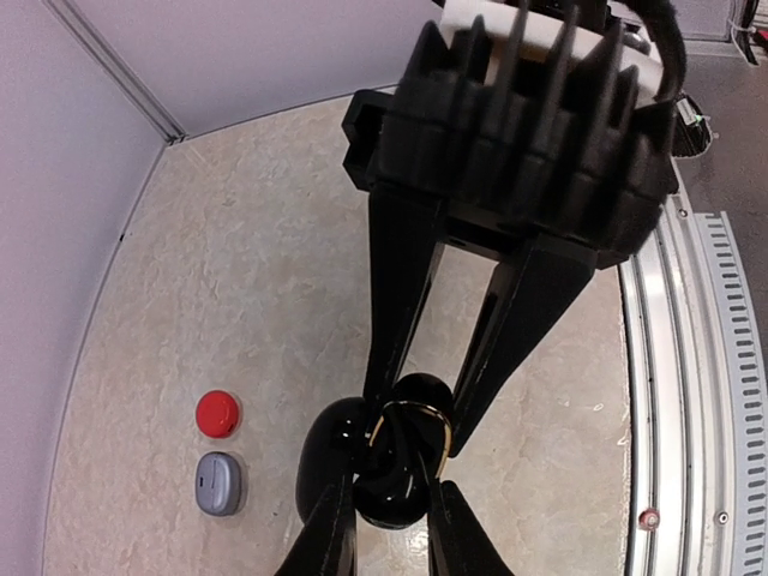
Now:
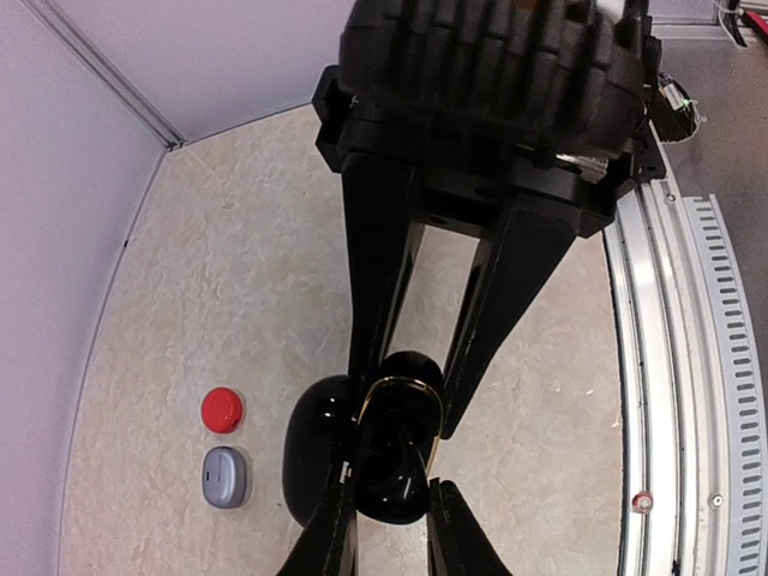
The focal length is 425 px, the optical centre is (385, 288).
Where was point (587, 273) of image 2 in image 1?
[598, 286]
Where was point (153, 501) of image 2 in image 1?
[142, 504]
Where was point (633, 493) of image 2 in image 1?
[639, 510]
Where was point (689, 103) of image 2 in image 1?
[701, 119]
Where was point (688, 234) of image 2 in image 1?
[699, 250]
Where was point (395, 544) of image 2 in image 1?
[396, 557]
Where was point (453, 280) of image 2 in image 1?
[461, 288]
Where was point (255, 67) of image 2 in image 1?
[261, 63]
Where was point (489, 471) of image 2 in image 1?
[494, 485]
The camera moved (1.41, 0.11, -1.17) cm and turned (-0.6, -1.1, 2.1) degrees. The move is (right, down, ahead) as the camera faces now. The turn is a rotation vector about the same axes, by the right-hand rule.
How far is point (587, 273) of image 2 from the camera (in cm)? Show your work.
Same point in image 1: (598, 286)
Lens distortion: too large to triangulate
Depth ≈ 35.0 cm
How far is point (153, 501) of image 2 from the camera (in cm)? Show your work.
Same point in image 1: (142, 504)
Lens distortion: too large to triangulate
Depth ≈ 40.3 cm
